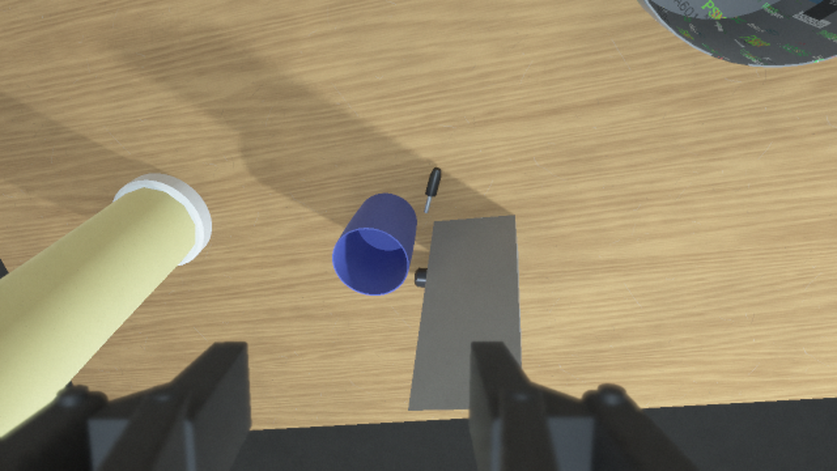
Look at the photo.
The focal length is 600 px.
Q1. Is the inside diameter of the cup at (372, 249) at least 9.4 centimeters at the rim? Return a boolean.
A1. false

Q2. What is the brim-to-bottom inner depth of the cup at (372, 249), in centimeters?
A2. 6.9

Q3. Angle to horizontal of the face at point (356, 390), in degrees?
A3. 0

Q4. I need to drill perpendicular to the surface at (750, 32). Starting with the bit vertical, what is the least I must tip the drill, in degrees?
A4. 83

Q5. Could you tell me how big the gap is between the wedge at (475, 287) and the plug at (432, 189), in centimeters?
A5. 1.3

